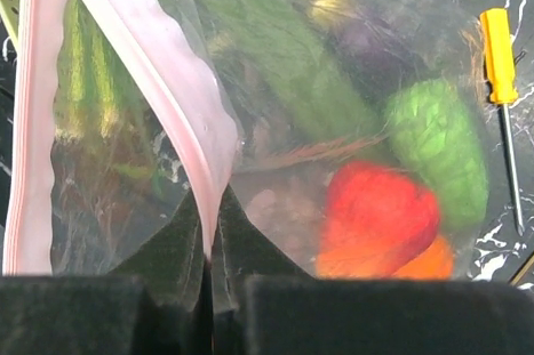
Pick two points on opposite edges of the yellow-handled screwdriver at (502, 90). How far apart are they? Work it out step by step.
Physical size ≈ 16.3 cm
Edge pixels: (493, 9), (518, 233)
Apparent size = √((518 − 493)² + (233 − 9)²) = 225 px
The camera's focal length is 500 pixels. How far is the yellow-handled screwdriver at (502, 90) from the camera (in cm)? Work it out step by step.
Depth = focal length × physical size / apparent size = 500 × 16.3 / 225 = 36.2 cm
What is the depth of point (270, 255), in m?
0.090
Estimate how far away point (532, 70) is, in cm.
35.6
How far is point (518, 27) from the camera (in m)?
0.359
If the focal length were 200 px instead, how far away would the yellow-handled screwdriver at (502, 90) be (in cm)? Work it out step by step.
Depth = focal length × physical size / apparent size = 200 × 16.3 / 225 = 14.5 cm
